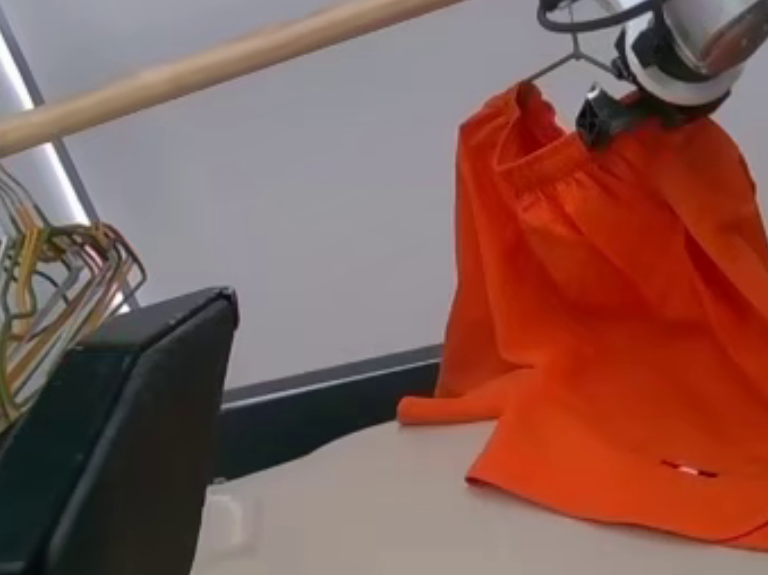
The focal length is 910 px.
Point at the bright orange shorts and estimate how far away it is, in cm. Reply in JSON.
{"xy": [630, 320], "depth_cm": 64.9}
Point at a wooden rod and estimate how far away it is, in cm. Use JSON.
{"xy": [291, 44], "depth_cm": 67.7}
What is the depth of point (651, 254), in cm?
61.5
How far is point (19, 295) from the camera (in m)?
0.658
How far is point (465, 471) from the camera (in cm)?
62.4
